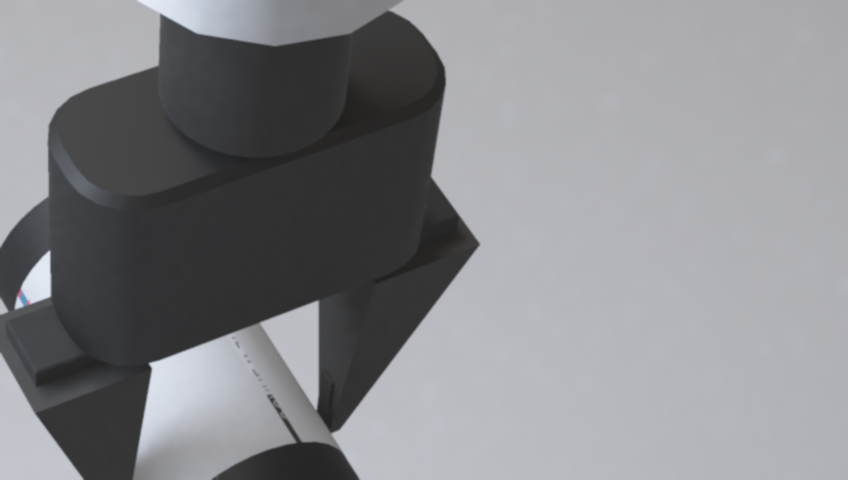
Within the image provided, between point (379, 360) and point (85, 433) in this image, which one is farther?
point (379, 360)

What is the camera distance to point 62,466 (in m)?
1.099

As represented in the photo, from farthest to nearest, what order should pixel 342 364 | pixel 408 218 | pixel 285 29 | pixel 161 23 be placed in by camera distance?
pixel 342 364
pixel 408 218
pixel 161 23
pixel 285 29

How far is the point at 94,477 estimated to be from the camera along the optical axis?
0.613 meters

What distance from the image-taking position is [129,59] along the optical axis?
1440 millimetres

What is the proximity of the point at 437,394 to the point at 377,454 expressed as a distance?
5.5 cm

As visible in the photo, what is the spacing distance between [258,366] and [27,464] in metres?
0.475

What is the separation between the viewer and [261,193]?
1.776 feet

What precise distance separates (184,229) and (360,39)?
0.207 feet

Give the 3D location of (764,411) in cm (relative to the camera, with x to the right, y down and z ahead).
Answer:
(15.9, 8.0, 114.1)

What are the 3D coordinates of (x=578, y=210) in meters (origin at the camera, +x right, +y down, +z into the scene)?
(0.082, -0.016, 1.297)

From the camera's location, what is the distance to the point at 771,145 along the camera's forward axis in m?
1.360

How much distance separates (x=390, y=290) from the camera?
0.608 metres

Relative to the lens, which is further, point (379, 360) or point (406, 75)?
point (379, 360)

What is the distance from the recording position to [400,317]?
0.625 meters

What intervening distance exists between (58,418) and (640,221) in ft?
2.438

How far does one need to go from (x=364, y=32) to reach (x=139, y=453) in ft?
0.463

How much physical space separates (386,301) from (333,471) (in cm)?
5.0

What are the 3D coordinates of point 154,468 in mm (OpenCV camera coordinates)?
(-70, 59, 633)

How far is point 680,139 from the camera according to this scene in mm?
1365

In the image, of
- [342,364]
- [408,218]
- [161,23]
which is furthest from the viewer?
[342,364]

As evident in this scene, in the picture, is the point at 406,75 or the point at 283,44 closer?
the point at 283,44

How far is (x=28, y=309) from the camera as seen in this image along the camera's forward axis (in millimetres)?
584
